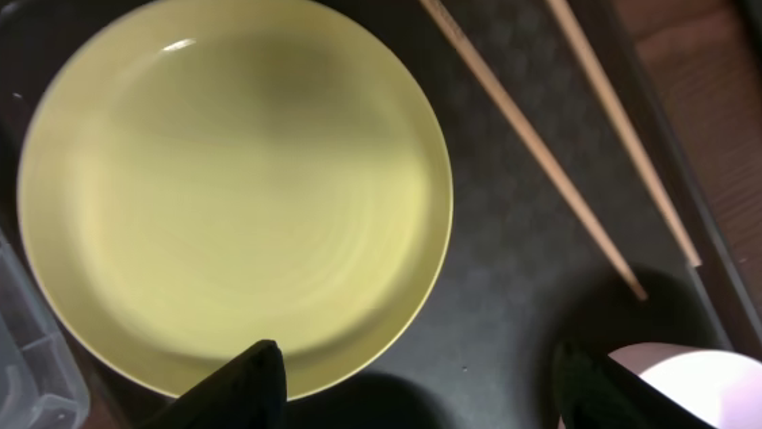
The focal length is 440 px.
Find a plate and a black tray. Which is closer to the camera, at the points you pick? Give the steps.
Plate: pixel (237, 176), depth ≈ 21.0 cm
Black tray: pixel (531, 291), depth ≈ 23.1 cm
Comparison: 21.0 < 23.1
Closer to the camera: plate
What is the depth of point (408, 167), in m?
0.215
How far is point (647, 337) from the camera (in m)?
0.239
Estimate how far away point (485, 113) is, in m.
0.226
